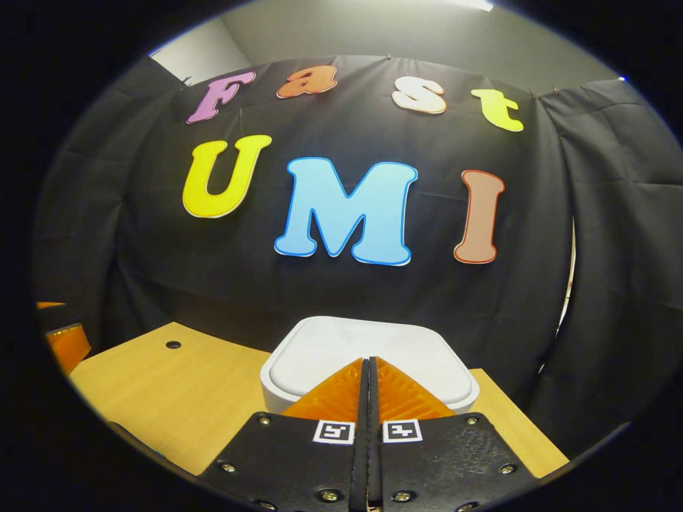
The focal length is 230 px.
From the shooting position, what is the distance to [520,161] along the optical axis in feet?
1.696

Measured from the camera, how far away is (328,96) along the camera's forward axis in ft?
1.897

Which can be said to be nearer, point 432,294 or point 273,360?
point 273,360

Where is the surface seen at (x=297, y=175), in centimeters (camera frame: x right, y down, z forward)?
(-12.4, -24.4, 56.8)

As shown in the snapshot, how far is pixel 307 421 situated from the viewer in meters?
0.063

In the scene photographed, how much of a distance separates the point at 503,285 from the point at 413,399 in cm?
66.9

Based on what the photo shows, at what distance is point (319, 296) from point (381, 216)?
0.280 meters

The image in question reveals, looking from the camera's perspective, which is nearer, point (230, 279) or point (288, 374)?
point (288, 374)

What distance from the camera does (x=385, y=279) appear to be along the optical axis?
0.571 metres

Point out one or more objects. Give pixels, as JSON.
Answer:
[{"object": "closed white bin lid", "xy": [367, 344]}]

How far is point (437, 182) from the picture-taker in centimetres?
54.6

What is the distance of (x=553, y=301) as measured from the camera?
47.0 cm

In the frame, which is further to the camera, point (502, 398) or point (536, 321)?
point (536, 321)

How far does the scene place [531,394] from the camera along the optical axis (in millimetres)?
440

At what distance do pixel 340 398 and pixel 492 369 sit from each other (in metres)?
0.796

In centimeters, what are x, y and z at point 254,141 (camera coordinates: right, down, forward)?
(-28.1, -40.1, 58.6)

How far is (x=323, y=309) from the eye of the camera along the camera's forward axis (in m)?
0.590

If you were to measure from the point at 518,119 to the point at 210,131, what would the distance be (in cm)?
113.4
